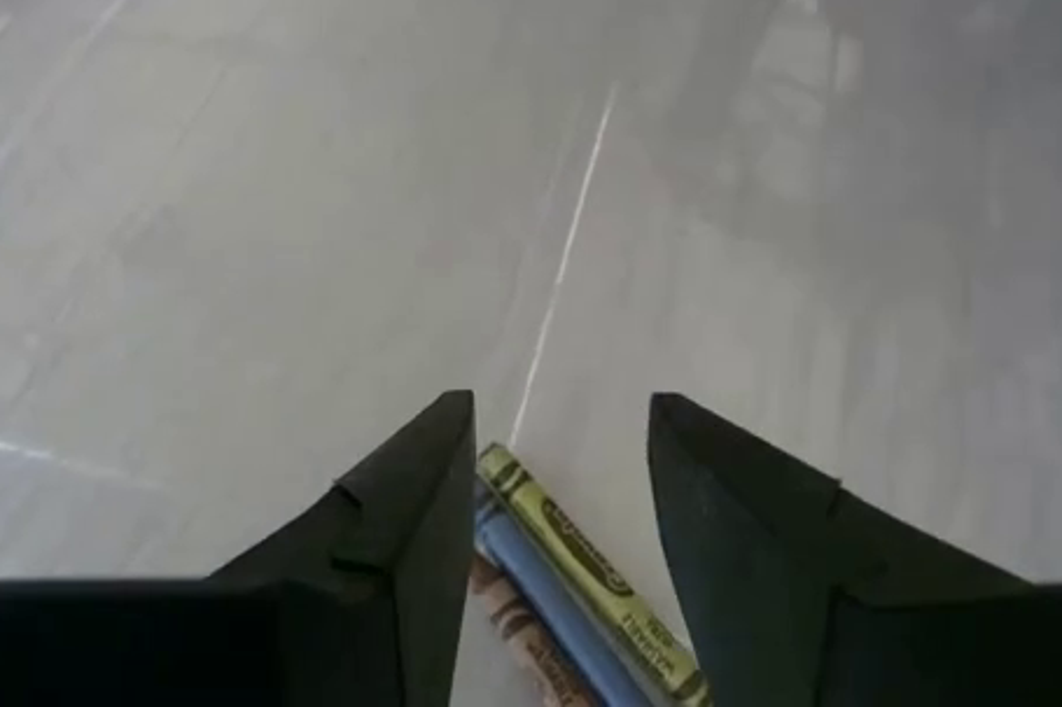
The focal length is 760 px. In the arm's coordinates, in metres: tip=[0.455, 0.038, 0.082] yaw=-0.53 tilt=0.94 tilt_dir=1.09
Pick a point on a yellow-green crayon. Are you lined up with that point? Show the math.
Yellow-green crayon: at (589, 582)
Spot straight below the gripper: (563, 561)
Offset right in the picture ≈ 0.006 m
Offset up in the picture ≈ -0.005 m
Picture right, in the arm's axes = (cos(yaw), sin(yaw)) = (cos(-0.53), sin(-0.53)) = (0.863, -0.506)
Picture up, in the arm's axes = (-sin(yaw), cos(yaw)) = (0.506, 0.863)
Move = offset right × picture right + offset up × picture up = 0.006 × (0.863, -0.506) + (-0.005) × (0.506, 0.863) = (0.003, -0.007) m
Goal = tip + move = (0.455, 0.038) + (0.003, -0.007) = (0.458, 0.031) m
Distance to move = √(0.003² + (-0.007)²) = 0.008 m
Lined up (within 0.02 m)? 0.008 < 0.02, so yes
